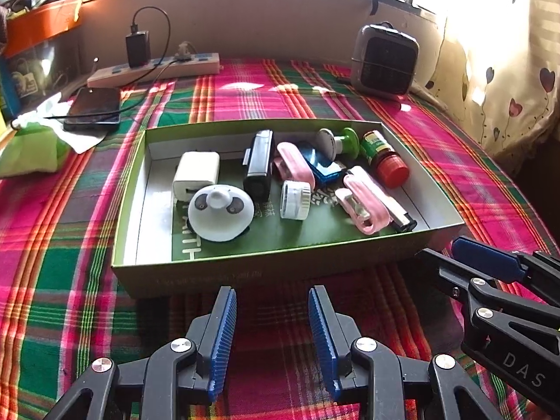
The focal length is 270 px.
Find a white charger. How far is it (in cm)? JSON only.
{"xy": [196, 173], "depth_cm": 19.4}
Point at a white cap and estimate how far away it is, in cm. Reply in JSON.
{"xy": [295, 200], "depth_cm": 18.2}
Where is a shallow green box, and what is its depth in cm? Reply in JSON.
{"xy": [132, 208], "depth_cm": 16.8}
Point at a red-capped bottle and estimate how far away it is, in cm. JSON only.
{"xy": [386, 160], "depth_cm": 22.4}
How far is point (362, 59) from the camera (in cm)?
37.8
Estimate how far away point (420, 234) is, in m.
0.16
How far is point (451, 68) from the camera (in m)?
0.49
